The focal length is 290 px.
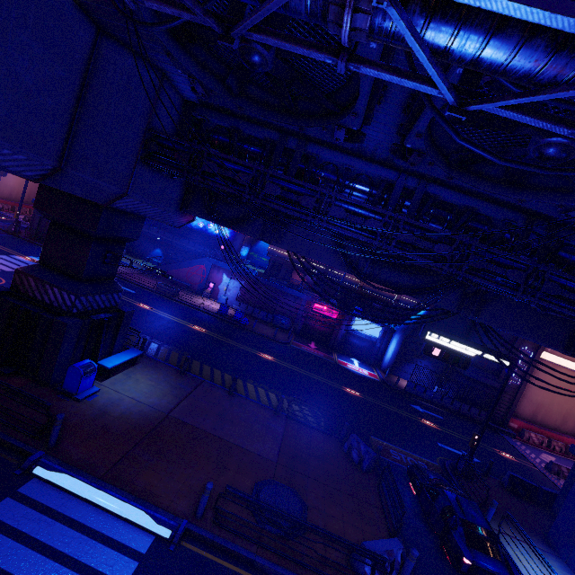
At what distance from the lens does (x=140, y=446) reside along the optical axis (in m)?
10.1

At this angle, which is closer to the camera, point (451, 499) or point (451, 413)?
point (451, 499)

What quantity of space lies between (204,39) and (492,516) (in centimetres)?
2129

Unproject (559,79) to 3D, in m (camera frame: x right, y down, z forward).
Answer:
(2.22, -1.70, 2.35)

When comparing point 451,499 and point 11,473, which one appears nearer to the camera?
point 11,473

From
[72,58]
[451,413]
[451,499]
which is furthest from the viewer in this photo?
[451,413]

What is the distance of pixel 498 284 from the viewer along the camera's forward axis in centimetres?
987

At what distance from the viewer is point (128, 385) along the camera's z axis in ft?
43.0

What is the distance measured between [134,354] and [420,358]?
93.3 ft

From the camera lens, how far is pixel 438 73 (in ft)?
8.30

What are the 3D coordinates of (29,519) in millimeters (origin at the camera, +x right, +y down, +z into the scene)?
(-6314, 5677, 7027)

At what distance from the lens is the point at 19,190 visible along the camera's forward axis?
149 ft

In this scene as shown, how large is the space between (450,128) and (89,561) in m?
11.0

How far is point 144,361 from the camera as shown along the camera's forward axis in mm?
15656

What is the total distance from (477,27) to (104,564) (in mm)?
11205

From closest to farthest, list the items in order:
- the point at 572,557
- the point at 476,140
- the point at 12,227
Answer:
the point at 476,140
the point at 572,557
the point at 12,227

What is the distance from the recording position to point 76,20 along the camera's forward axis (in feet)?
27.8

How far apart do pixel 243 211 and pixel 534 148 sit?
11397mm

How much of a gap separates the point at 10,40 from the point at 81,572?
12.8 m

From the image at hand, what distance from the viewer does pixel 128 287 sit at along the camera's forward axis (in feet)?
93.3

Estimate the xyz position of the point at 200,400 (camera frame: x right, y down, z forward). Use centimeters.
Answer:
(-425, 553, 1410)

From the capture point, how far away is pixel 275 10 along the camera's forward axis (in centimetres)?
275

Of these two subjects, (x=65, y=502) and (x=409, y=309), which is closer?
(x=65, y=502)
